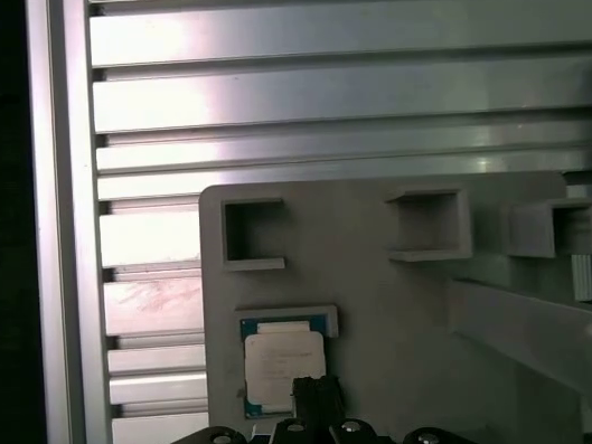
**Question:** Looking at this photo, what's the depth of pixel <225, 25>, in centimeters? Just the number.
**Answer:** 26.4

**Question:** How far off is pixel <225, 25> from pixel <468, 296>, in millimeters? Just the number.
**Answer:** 208

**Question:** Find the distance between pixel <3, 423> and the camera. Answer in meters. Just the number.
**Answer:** 1.055

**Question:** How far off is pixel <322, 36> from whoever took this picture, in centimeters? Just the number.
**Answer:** 26.6

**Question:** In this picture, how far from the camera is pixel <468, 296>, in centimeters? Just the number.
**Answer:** 23.6

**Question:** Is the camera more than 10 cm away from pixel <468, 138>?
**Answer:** yes

